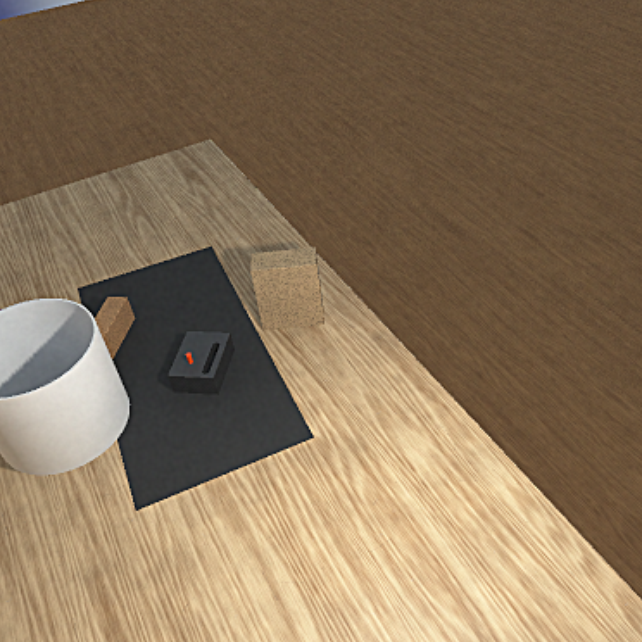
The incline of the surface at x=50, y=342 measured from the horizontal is 90°.
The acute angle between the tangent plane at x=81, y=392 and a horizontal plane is 90°.
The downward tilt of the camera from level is 43°.
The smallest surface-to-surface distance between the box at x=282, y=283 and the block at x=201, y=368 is 5.6 cm.
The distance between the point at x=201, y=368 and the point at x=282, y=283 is 17.0 cm.
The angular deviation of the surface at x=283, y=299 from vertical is 0°.
